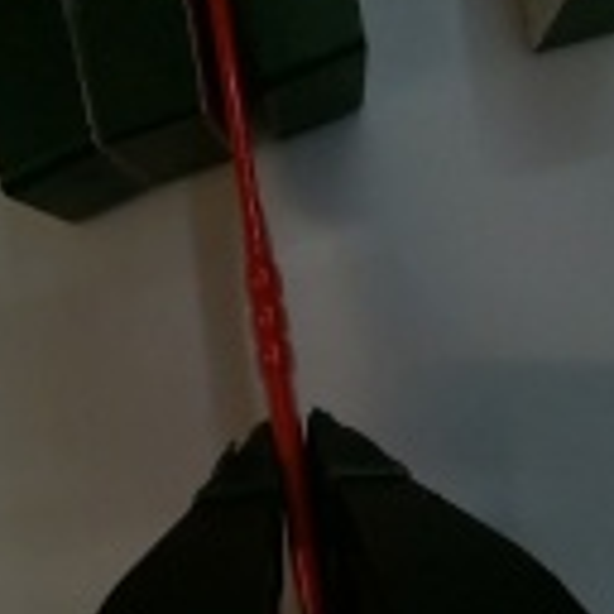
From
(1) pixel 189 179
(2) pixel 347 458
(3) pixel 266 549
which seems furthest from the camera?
(1) pixel 189 179

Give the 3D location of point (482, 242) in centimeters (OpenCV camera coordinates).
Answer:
(3.8, -1.0, 16.7)

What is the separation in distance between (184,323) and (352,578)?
3.21 inches

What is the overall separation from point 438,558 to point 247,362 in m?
0.085

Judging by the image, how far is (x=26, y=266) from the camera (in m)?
0.174

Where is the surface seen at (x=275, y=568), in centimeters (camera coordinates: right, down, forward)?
(-0.4, 2.6, 9.6)

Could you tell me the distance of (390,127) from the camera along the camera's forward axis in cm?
16.9

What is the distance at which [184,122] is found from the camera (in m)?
0.142

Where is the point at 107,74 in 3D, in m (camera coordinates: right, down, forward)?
(-0.037, -0.032, 0.141)

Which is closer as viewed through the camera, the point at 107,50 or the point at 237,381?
the point at 107,50

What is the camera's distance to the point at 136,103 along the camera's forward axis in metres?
0.140

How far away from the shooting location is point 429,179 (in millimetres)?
168

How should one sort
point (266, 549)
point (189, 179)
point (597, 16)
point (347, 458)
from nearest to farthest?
1. point (266, 549)
2. point (347, 458)
3. point (597, 16)
4. point (189, 179)

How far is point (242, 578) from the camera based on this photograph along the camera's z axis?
88mm

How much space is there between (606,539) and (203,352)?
0.309ft

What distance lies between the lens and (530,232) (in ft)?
0.546

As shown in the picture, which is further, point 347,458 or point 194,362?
point 194,362

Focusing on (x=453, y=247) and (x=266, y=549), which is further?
(x=453, y=247)

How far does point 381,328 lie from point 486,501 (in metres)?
0.037

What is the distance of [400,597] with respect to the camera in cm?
8.4

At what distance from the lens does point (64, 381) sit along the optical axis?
6.81 inches

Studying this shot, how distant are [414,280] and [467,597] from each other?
0.089 meters

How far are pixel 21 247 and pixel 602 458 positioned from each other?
13.6 cm
